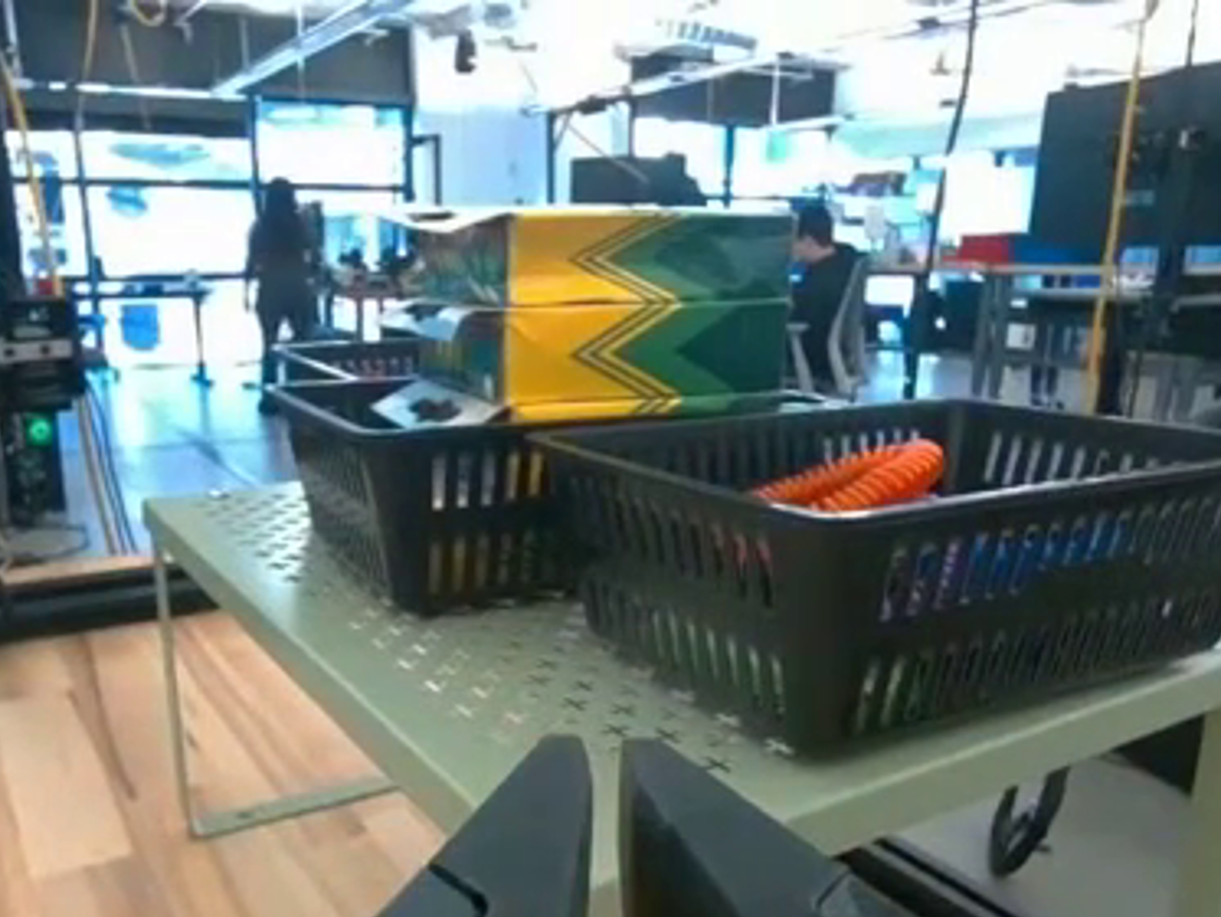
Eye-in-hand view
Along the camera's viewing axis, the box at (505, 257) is 28.8 cm out.
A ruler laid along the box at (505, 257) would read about 11.1 cm.
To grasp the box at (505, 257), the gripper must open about 2.5 cm.
